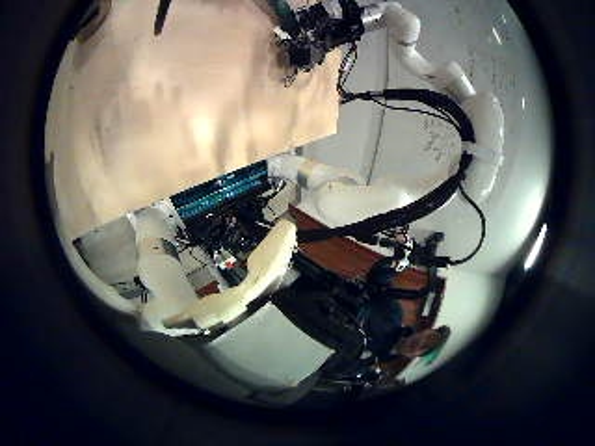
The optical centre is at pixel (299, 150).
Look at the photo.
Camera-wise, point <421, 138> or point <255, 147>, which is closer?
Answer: Point <255, 147>
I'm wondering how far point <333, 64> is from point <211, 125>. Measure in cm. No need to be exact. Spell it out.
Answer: Fifty-seven centimetres
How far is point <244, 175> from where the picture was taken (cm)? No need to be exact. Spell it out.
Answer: Forty-four centimetres
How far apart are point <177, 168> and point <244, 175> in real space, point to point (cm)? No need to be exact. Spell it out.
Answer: Twenty-two centimetres
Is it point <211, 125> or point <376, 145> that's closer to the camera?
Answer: Point <211, 125>
